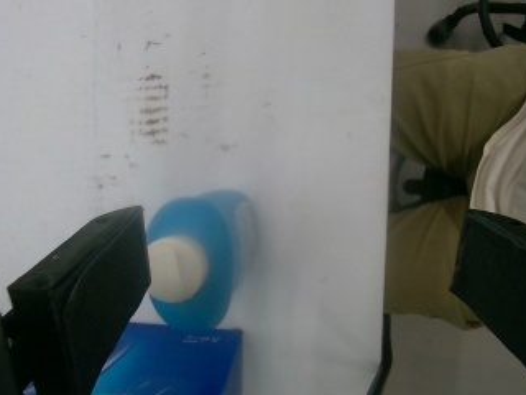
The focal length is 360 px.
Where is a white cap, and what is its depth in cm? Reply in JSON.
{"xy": [178, 265], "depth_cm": 17.0}
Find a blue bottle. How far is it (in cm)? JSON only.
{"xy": [199, 234], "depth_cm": 18.6}
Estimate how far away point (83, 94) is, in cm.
36.9
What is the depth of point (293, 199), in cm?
35.9
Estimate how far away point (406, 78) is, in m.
0.467
